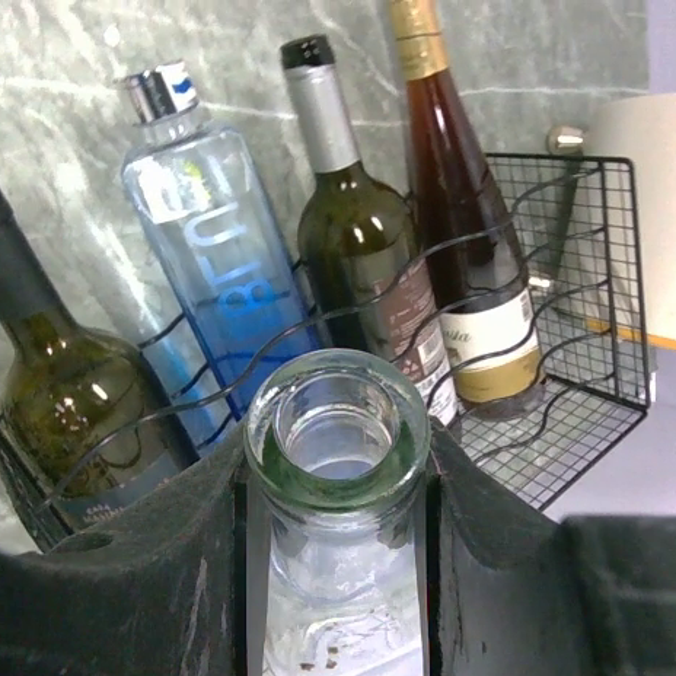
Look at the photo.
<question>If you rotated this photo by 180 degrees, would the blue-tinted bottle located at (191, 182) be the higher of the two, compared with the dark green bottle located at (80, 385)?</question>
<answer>no</answer>
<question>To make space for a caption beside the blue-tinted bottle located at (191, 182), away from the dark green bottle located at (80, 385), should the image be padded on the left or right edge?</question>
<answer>right</answer>
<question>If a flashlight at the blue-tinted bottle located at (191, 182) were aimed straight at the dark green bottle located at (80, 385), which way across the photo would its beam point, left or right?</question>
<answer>left</answer>
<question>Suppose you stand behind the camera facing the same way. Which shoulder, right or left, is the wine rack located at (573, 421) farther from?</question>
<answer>left</answer>
